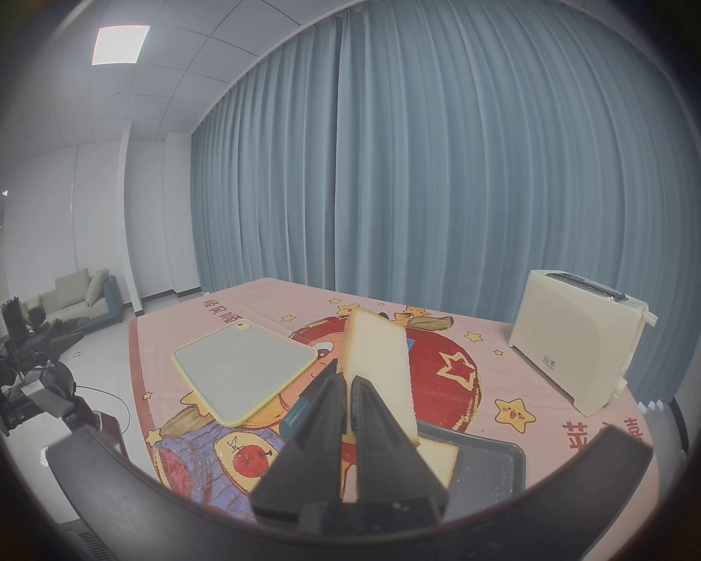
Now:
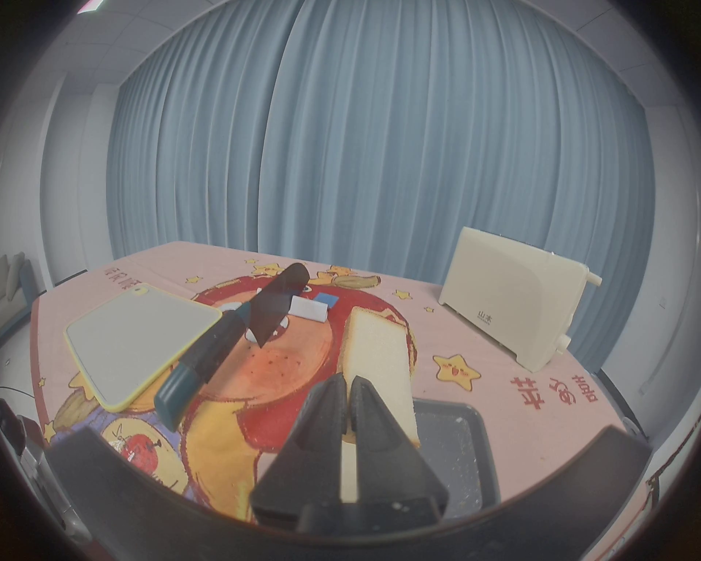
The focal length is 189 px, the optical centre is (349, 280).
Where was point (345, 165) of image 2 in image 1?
[413, 202]
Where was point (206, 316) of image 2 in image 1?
[305, 354]
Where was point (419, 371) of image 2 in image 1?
[481, 413]
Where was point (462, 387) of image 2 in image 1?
[516, 429]
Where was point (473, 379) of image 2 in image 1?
[528, 422]
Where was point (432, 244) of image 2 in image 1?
[505, 274]
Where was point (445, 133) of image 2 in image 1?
[506, 157]
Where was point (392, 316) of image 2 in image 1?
[463, 360]
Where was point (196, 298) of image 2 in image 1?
[293, 336]
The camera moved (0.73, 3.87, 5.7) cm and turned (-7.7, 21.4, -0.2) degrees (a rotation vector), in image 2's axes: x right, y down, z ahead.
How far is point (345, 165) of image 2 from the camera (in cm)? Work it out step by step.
Same point in image 1: (413, 202)
Lens distortion: too large to triangulate
Estimated depth: about 82.4 cm
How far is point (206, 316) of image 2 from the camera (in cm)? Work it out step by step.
Same point in image 1: (305, 354)
Lens distortion: too large to triangulate
Estimated depth: about 22.8 cm
